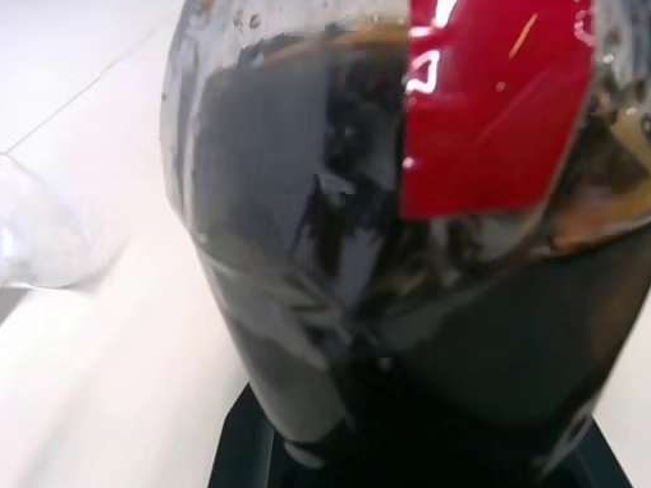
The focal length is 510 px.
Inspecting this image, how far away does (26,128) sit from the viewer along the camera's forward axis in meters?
0.335

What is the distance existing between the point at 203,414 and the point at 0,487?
0.206 feet

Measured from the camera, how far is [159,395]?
173 millimetres

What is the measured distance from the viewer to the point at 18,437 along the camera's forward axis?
0.165m

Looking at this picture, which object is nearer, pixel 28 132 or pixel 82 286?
pixel 82 286

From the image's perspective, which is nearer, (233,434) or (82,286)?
(233,434)

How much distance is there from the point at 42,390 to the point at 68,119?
0.222m

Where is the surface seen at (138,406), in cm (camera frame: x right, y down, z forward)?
(-6.3, 5.5, 17.0)

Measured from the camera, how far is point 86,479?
0.152 m

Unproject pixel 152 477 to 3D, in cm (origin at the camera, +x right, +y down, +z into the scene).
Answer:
(-5.2, 7.1, 15.2)

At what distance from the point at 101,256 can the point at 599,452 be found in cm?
21.5

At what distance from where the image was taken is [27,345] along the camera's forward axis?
0.196 m

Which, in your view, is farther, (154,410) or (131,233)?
(131,233)

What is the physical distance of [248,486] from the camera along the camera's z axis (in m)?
0.060

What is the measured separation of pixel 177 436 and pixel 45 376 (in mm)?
60

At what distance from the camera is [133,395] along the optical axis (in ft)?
0.570

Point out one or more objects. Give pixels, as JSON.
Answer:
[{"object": "dark drink", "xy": [447, 332]}]

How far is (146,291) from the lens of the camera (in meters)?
0.212
